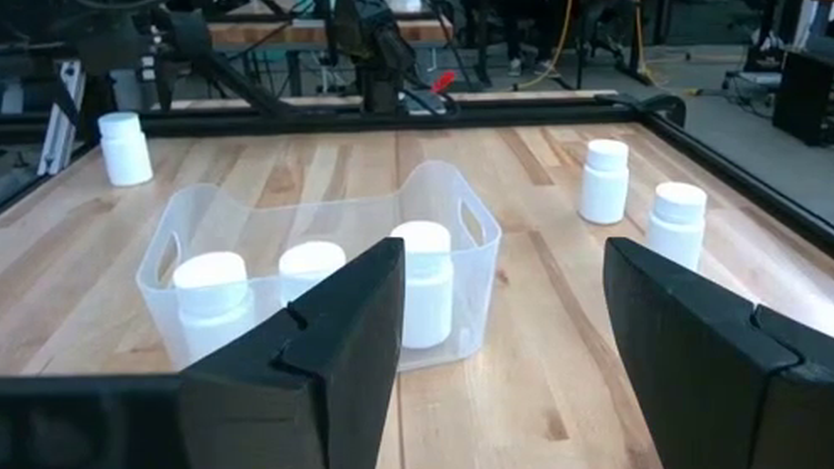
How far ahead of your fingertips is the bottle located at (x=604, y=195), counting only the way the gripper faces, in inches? 14.4 in forward.
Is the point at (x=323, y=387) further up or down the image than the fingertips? The point at (x=323, y=387) is further down in the image.
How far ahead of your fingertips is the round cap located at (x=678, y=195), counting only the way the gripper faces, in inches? 10.7 in forward.
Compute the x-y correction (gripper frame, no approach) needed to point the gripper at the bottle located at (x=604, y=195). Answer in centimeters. Aligning the claw with the bottle located at (x=604, y=195) in the gripper's own frame takes 11.8 cm to the right and 13.6 cm down.
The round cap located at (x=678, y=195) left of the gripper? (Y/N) N
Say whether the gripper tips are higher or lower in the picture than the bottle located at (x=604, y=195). The gripper tips are lower in the picture.
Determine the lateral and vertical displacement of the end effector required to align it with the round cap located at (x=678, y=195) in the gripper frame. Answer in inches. The in-plane displacement from the gripper axis to the round cap located at (x=678, y=195) amounts to 5.7 in to the right and 3.8 in down.
